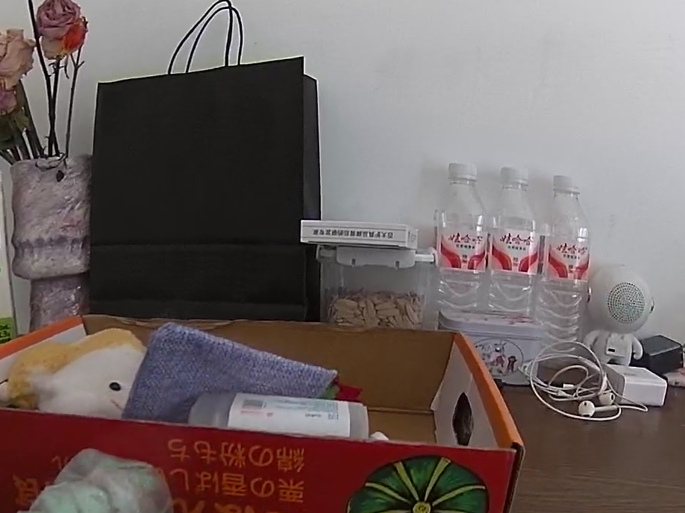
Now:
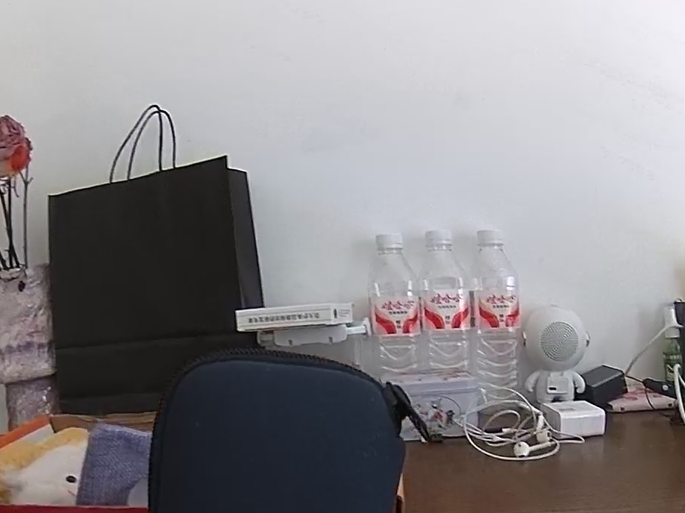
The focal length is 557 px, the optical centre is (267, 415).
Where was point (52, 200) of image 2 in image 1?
[102, 87]
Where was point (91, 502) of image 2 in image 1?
[144, 415]
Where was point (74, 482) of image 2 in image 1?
[121, 390]
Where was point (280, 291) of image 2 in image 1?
[339, 210]
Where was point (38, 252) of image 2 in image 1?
[81, 141]
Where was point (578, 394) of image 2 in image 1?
[635, 359]
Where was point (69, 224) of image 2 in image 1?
[118, 115]
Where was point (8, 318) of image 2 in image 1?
[42, 210]
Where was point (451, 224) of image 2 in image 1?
[528, 165]
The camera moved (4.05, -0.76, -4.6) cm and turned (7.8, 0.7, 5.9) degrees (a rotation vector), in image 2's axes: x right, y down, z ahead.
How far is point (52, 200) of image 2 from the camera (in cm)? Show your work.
In image 1: (102, 87)
Lens distortion: too large to triangulate
Depth ≈ 63.2 cm
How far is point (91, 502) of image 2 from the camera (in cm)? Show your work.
In image 1: (144, 415)
Lens distortion: too large to triangulate
Depth ≈ 31.0 cm
